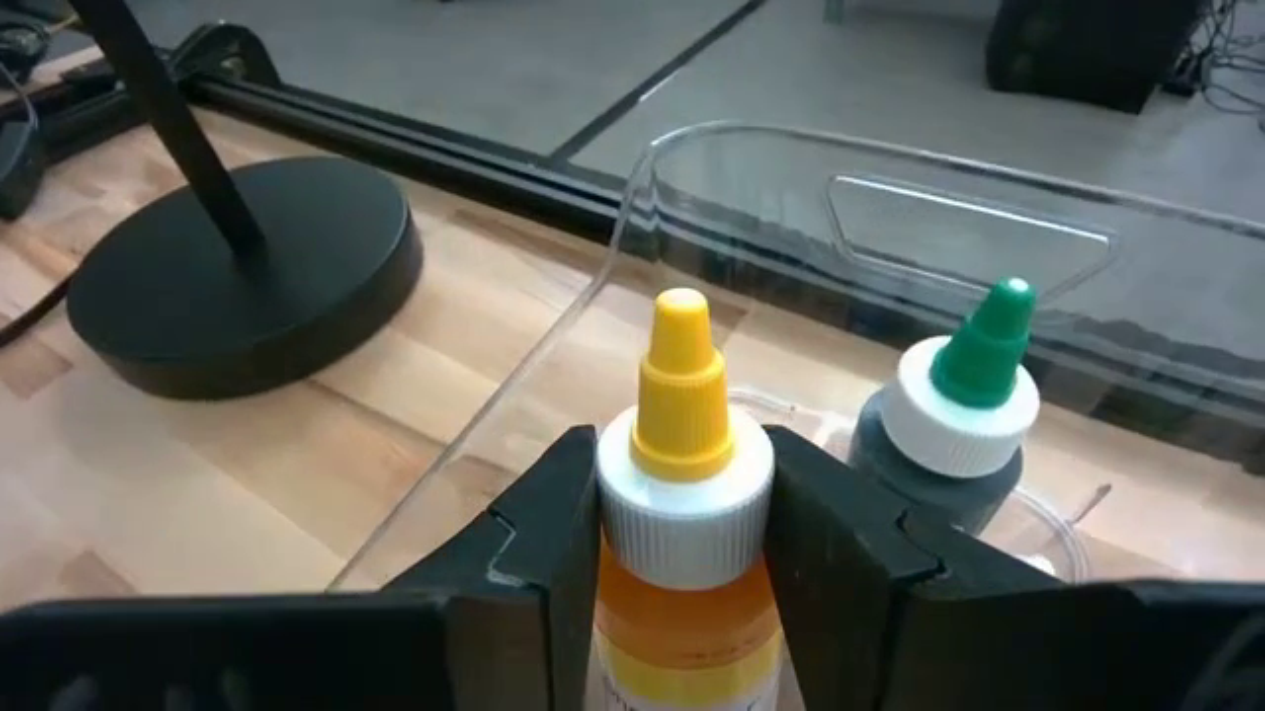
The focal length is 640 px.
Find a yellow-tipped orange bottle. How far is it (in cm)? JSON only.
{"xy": [686, 634], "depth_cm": 9.4}
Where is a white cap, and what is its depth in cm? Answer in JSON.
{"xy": [955, 437], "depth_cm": 12.6}
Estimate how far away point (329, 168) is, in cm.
34.2
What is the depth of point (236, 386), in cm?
26.4
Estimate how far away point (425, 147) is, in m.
0.37
